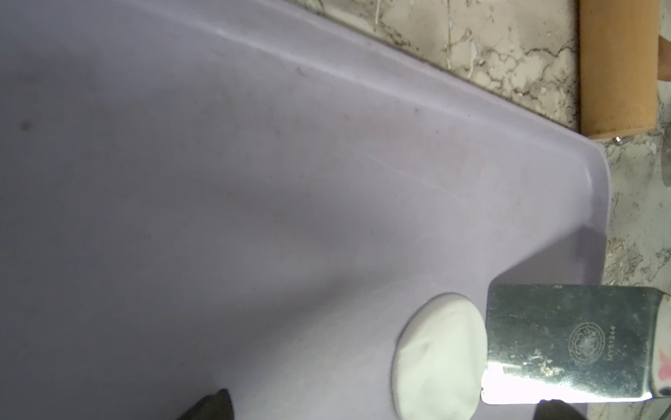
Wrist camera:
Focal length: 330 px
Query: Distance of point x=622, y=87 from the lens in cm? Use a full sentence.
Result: The camera's distance to point x=622, y=87 comes out to 17.6 cm.
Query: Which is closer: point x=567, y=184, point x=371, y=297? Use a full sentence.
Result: Of the two, point x=567, y=184 and point x=371, y=297, the one nearest the camera is point x=371, y=297.
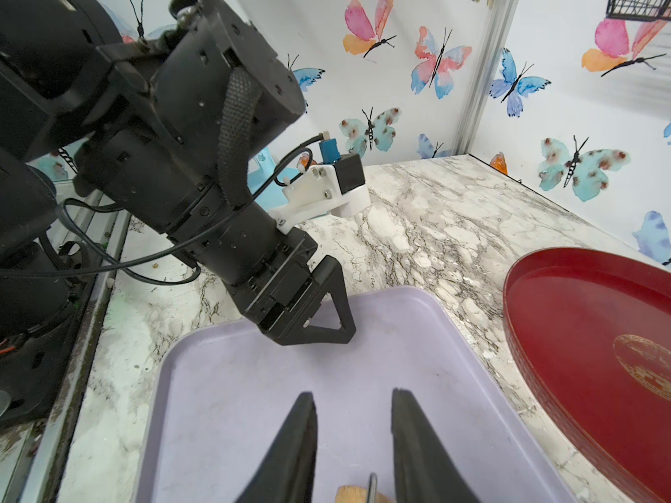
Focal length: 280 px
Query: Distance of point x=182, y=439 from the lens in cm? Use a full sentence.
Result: The camera's distance to point x=182, y=439 comes out to 21.1 cm.
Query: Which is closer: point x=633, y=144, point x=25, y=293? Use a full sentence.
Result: Of the two, point x=633, y=144 and point x=25, y=293, the one nearest the camera is point x=25, y=293.
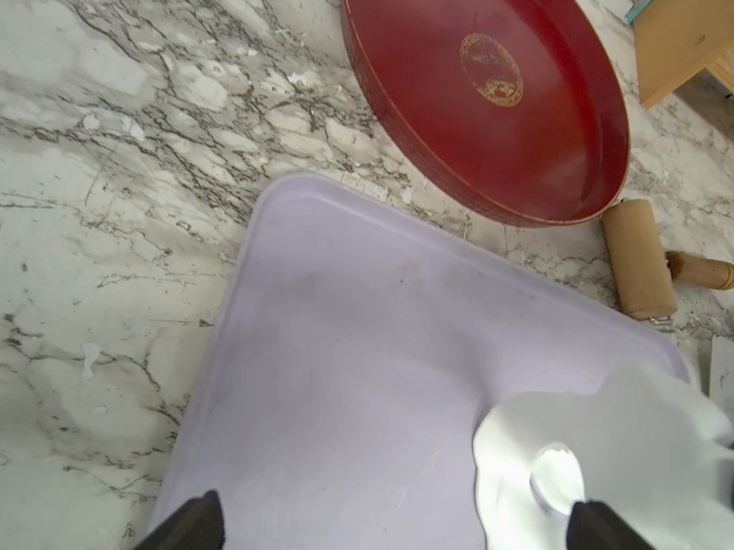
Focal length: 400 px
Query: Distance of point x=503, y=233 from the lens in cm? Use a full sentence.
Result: The camera's distance to point x=503, y=233 comes out to 31.1 cm.
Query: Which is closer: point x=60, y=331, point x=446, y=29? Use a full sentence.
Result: Of the two, point x=60, y=331 and point x=446, y=29, the one nearest the camera is point x=60, y=331.
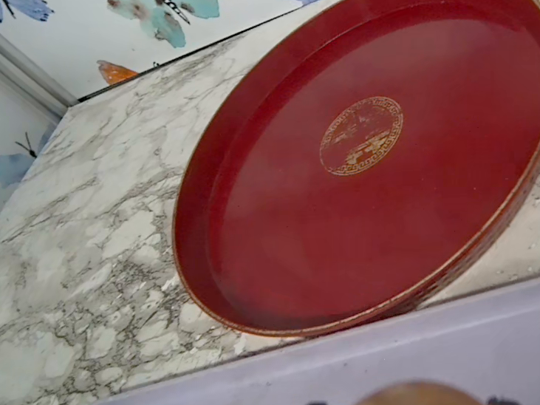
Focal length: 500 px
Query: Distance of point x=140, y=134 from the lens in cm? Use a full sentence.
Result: The camera's distance to point x=140, y=134 comes out to 59.9 cm.
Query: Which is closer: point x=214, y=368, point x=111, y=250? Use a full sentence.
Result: Of the two, point x=214, y=368 and point x=111, y=250, the one nearest the camera is point x=214, y=368.
